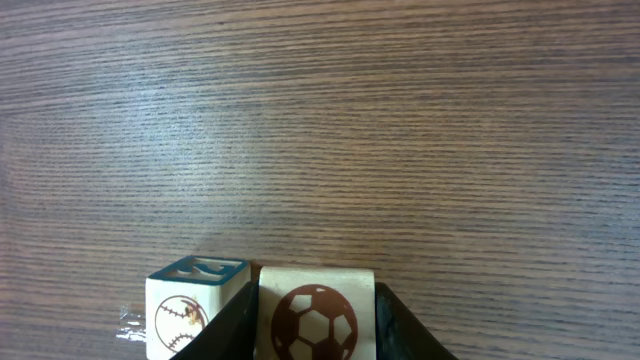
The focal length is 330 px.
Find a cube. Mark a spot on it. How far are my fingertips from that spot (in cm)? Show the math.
Where the fingertips would meet: at (315, 298), depth ≈ 9.5 cm
Cube: at (316, 309), depth ≈ 8.3 cm
Forward = object depth - fingertip depth = 8.3 - 9.5 = -1.2 cm
Right of the fingertips ≈ 0.0 cm
Down from the fingertips ≈ -0.2 cm
Total distance = √(forward² + right² + down²) = √((-1.2)² + 0.0² + (-0.2)²) = 1.2 cm
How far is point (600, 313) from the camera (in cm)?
11.6
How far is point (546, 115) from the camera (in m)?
0.12
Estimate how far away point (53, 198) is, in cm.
15.4
